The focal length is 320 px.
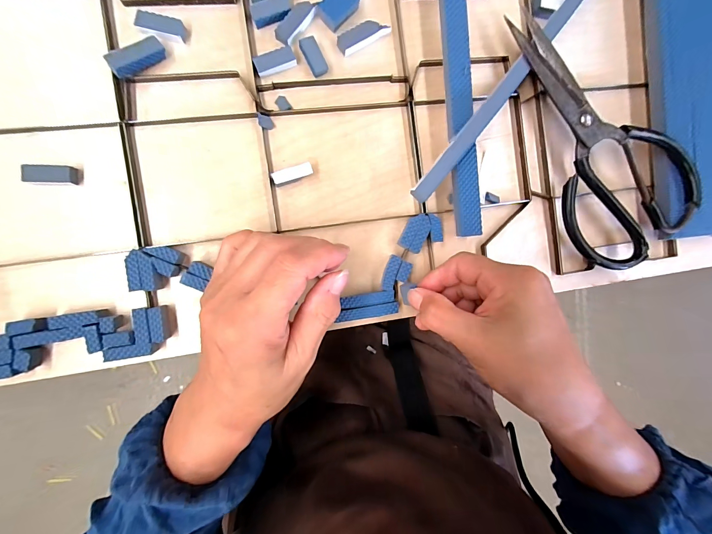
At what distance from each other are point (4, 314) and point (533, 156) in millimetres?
409

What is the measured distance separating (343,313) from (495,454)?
27.1 cm

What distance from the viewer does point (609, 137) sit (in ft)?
0.83

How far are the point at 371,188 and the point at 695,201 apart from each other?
10.49 inches

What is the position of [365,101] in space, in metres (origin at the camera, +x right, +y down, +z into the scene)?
(0.008, -0.130, 0.251)

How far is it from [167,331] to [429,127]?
0.25m

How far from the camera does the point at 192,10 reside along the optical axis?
230mm

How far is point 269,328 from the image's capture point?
0.16 m

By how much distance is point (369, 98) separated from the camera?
0.25 metres

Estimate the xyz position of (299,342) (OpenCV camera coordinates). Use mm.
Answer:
(-33, 44, 184)

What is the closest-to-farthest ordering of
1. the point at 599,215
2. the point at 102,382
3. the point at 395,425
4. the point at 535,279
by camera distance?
the point at 535,279 < the point at 599,215 < the point at 395,425 < the point at 102,382

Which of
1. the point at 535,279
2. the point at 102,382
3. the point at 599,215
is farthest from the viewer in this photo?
the point at 102,382

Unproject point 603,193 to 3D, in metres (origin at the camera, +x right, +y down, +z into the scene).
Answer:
(0.202, -0.060, 0.259)

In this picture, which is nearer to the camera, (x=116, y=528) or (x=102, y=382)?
(x=116, y=528)

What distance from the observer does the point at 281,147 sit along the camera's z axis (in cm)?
24.3

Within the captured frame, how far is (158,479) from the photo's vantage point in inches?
7.41

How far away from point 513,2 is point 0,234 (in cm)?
42.0

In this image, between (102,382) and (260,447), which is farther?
(102,382)

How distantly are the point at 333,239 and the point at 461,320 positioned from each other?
4.31 inches

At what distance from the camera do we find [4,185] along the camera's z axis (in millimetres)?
215

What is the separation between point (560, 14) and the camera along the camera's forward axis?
0.25 metres

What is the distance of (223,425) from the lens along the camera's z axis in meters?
0.19
